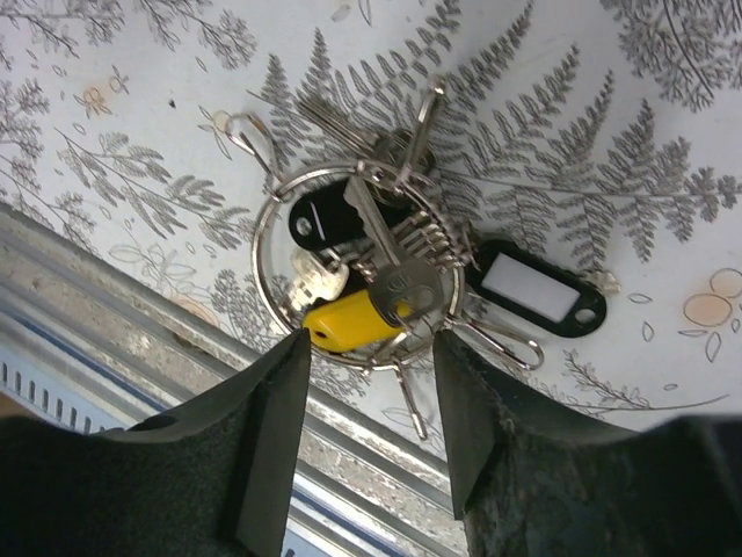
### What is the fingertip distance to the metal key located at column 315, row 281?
4.3 cm, roughly.

